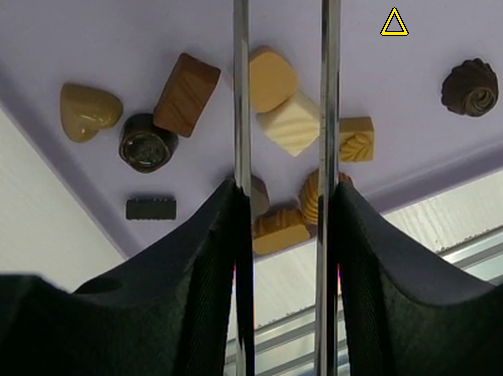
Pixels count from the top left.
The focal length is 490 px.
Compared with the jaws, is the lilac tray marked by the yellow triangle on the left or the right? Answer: Right, as far as I can tell.
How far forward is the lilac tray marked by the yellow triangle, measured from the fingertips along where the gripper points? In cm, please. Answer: Still 10.7 cm.
